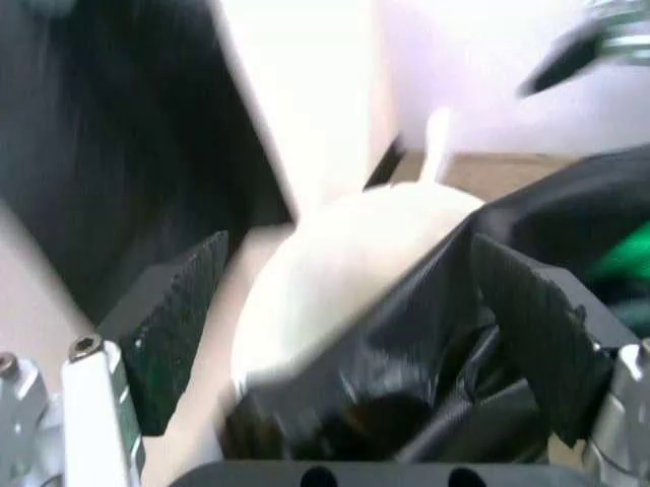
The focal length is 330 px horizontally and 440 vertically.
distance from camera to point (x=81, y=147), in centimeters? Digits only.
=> 30.5
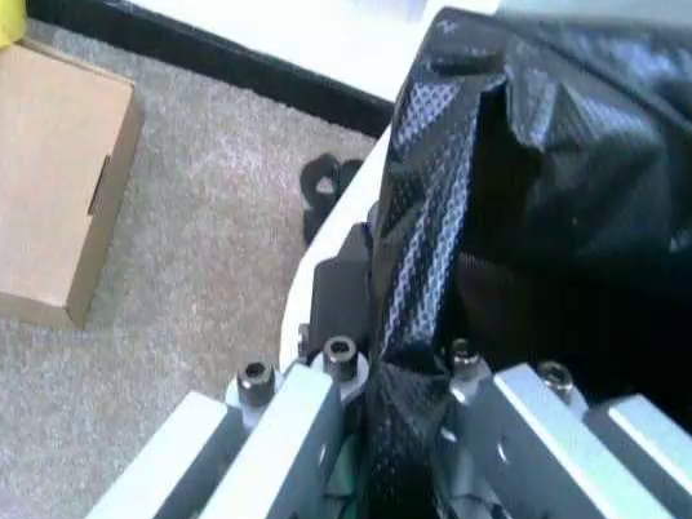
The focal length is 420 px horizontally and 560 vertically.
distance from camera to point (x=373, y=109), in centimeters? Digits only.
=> 54.5
